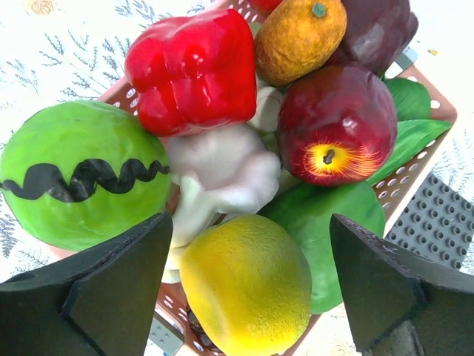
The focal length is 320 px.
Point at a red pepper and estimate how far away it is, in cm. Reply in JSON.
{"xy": [190, 58], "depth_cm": 14.3}
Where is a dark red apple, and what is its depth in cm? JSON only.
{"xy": [336, 133], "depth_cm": 17.5}
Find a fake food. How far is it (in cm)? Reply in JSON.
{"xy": [81, 182], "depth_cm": 13.9}
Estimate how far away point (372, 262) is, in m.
0.10
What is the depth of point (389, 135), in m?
0.18
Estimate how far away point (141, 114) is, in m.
0.16
